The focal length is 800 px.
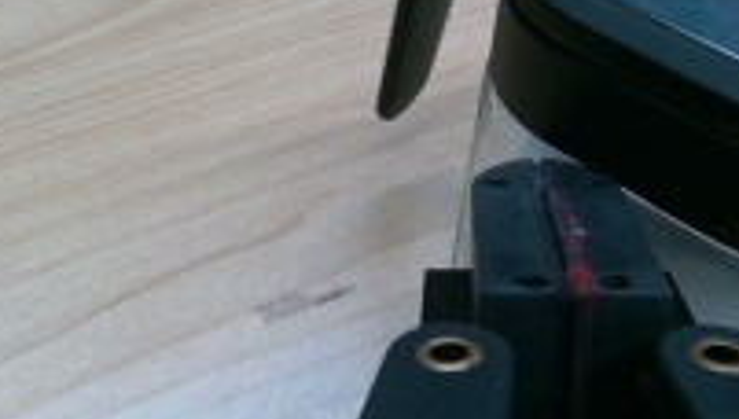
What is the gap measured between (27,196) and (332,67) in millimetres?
77

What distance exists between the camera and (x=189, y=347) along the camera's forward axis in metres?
0.155

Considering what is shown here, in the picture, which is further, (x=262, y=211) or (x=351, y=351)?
(x=262, y=211)

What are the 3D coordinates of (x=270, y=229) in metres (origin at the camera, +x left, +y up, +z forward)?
(0.021, -0.004, 0.173)

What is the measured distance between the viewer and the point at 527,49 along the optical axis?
3.56 inches

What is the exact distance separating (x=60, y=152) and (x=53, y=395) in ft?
0.195

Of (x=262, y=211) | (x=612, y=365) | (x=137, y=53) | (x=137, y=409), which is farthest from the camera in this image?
(x=137, y=53)

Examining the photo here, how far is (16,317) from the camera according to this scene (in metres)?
0.158

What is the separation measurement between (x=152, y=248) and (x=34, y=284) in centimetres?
2.3

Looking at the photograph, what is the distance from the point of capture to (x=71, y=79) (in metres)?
0.200

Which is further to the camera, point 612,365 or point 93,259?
point 93,259

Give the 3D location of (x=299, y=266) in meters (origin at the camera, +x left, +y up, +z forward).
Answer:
(0.014, -0.012, 0.168)

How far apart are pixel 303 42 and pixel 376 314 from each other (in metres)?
0.085

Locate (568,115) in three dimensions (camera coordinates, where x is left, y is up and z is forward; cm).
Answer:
(-2.3, 1.1, 8.8)

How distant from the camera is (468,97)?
0.202 meters

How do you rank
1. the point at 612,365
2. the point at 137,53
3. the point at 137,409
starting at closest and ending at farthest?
the point at 612,365, the point at 137,409, the point at 137,53

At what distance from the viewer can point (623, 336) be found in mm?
74

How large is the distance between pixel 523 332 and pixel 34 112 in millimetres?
152

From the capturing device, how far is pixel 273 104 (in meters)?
0.197

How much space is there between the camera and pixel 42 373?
0.495 ft

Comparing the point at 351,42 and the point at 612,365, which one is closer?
the point at 612,365

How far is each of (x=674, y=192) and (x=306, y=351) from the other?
8.4cm

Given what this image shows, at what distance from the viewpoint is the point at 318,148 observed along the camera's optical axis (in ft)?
0.619
